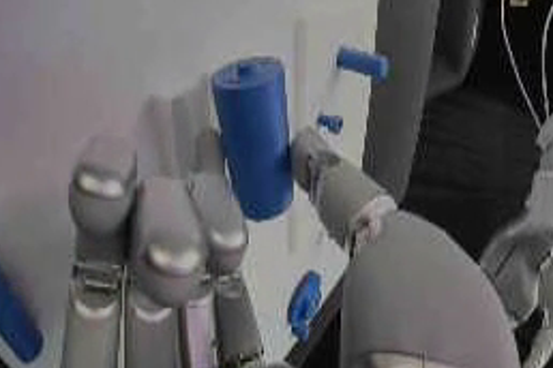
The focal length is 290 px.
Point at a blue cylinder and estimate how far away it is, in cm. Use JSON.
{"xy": [251, 103], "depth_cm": 12.3}
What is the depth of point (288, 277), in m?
0.307
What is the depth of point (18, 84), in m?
0.080
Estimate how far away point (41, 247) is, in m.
0.104
